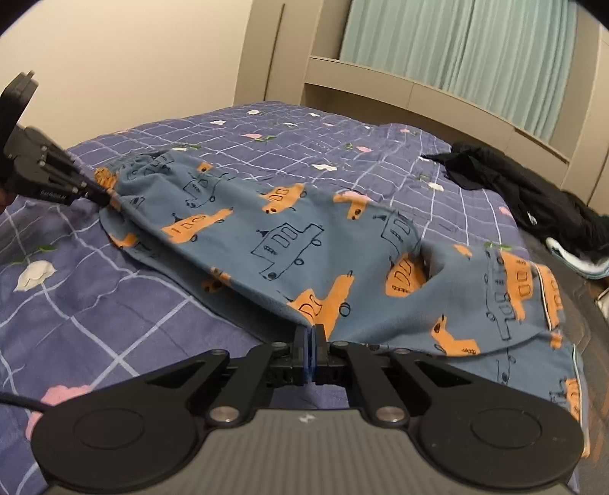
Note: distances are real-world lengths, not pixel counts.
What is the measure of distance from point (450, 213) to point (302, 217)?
294 millimetres

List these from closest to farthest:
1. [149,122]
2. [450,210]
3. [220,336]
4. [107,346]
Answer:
[107,346] → [220,336] → [450,210] → [149,122]

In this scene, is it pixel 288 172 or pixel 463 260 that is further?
pixel 288 172

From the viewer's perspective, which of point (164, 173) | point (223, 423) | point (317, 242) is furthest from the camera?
point (164, 173)

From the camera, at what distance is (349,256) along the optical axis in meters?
0.231

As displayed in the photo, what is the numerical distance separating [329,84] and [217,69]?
779 millimetres

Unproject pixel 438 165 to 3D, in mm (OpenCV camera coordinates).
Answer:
(379, -290, 729)

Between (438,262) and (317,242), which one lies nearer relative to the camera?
(438,262)

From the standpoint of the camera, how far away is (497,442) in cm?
4.0

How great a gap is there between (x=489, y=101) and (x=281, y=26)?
5.187ft

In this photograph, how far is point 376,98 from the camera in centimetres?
150.4

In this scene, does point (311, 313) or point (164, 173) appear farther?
point (164, 173)

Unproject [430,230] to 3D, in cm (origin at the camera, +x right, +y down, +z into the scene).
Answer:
(16.7, -4.6, 36.2)

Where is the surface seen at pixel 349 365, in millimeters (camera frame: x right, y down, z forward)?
(13, 32, 85)

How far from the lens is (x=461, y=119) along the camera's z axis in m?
1.353

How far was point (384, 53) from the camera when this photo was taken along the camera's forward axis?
1.653m

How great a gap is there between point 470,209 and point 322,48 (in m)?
1.798

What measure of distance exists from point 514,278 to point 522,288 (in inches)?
0.58

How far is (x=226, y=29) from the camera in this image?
1.354 meters

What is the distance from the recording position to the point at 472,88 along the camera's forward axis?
4.958ft

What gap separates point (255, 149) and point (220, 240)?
0.349 meters

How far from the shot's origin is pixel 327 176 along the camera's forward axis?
459 millimetres

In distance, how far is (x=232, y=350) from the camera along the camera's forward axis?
0.165 meters
